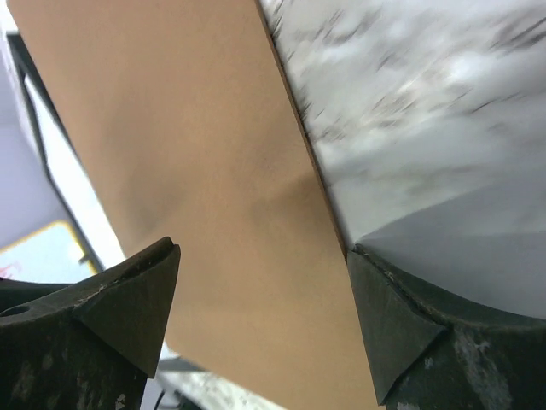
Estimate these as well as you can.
What's the difference between how far the board at (x=196, y=171) is and how far the spot at (x=438, y=164) is from the camera? In inches, please. No need to be exact. Answer in a sentence.
How much farther the board at (x=196, y=171) is than the spot at (x=438, y=164) from the camera: 4 inches.

Which of these is closer to the viewer: the spot at (x=422, y=50) or the spot at (x=153, y=324)? Answer in a sentence.
Between the spot at (x=422, y=50) and the spot at (x=153, y=324), the one more in the foreground is the spot at (x=422, y=50).

Please tell me whether the spot at (x=401, y=159) or the spot at (x=329, y=260) is farther from the camera. Answer in a sentence.
Depth comparison of the spot at (x=401, y=159) and the spot at (x=329, y=260): the farther is the spot at (x=329, y=260).

